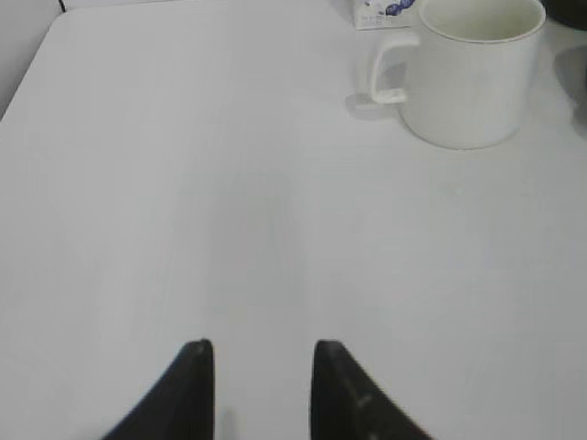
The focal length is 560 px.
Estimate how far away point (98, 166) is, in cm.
44.3
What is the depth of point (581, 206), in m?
0.368
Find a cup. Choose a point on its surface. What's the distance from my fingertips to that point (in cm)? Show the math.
Where the fingertips would meet: pixel (257, 379), depth ~ 12.0 cm
Cup: pixel (469, 64), depth ~ 35.9 cm
Forward = object depth - fingertip depth = 35.9 - 12.0 = 23.9 cm
Right of the fingertips ~ 13.9 cm
Down from the fingertips ~ -13.9 cm
Total distance = sqrt(forward**2 + right**2 + down**2) = sqrt(23.9**2 + 13.9**2 + (-13.9)**2) = 30.9 cm
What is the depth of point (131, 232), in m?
0.391
